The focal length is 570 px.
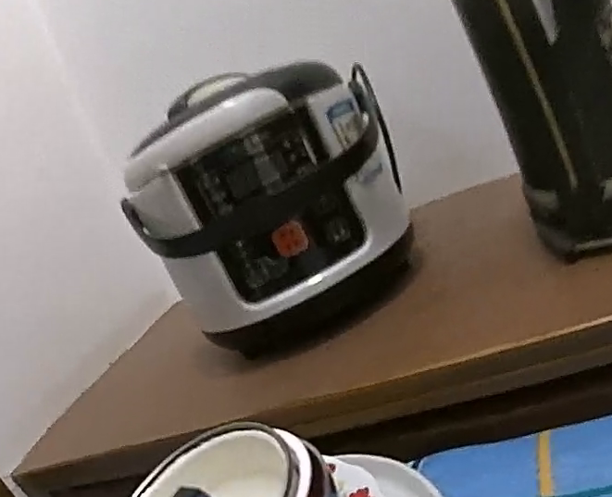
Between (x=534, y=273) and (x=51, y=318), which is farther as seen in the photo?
(x=51, y=318)

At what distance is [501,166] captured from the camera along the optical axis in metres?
0.657

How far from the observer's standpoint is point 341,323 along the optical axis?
0.452 meters

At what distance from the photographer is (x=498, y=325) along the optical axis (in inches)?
12.89

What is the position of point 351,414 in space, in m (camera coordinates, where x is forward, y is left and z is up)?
(0.346, -0.027, -0.104)

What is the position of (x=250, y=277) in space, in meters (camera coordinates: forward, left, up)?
(0.422, 0.041, -0.021)

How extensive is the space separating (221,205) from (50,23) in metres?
0.613

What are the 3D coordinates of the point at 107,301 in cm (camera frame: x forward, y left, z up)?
(75.1, 27.6, -6.4)

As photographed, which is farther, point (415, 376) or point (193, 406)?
point (193, 406)

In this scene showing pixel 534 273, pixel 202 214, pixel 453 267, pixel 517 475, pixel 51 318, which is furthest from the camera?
pixel 51 318

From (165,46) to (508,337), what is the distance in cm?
63.5

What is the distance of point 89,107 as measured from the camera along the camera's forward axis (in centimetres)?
81.4

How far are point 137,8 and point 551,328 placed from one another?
2.312 ft

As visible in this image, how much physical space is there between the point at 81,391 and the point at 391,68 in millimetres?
542

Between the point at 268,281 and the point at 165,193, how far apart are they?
0.103m

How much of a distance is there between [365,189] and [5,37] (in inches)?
24.45

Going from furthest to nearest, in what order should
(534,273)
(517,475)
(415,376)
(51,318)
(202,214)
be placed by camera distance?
(51,318)
(202,214)
(534,273)
(415,376)
(517,475)

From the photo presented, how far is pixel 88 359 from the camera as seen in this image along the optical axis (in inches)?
26.90

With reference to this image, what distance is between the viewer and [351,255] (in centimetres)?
42.4

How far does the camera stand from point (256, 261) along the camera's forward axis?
418 mm

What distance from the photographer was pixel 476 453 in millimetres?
293

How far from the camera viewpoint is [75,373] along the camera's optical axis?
0.657 meters

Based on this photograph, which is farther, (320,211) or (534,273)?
(320,211)
